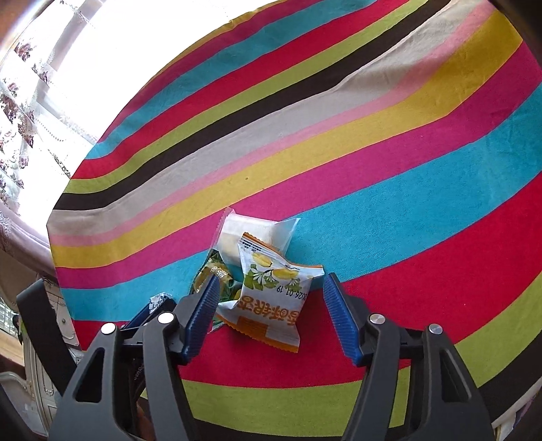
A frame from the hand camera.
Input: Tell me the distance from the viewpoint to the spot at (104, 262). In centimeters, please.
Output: Roughly 30.8 centimeters from the viewpoint.
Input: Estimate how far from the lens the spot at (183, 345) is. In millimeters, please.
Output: It's roughly 65 millimeters from the lens.
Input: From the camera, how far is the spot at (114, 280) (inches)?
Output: Maybe 11.3 inches.
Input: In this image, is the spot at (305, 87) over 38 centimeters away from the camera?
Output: no
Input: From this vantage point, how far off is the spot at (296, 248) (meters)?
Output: That's 0.161 meters.
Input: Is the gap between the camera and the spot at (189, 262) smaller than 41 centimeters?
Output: yes
